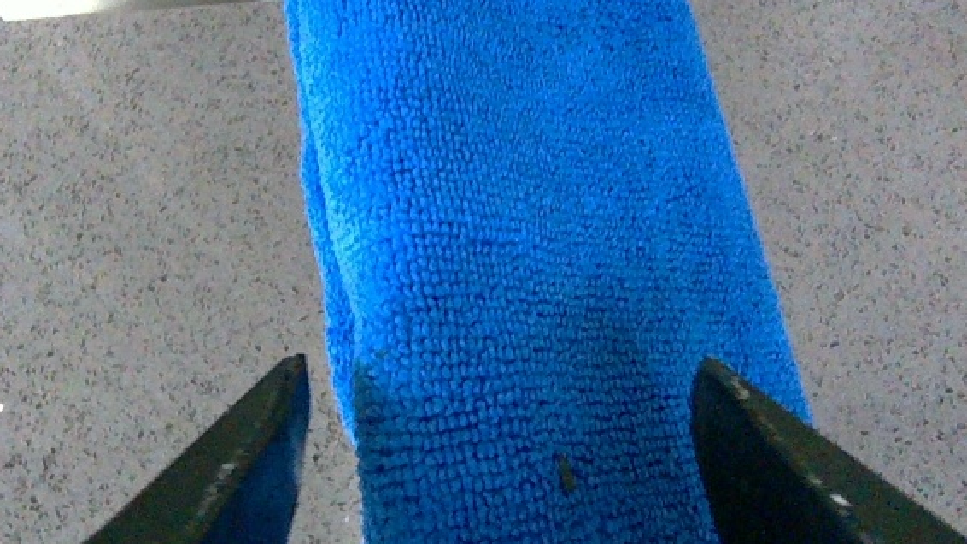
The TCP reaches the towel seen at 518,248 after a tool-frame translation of 0.6cm to the right, 1.1cm up and 2.0cm forward.
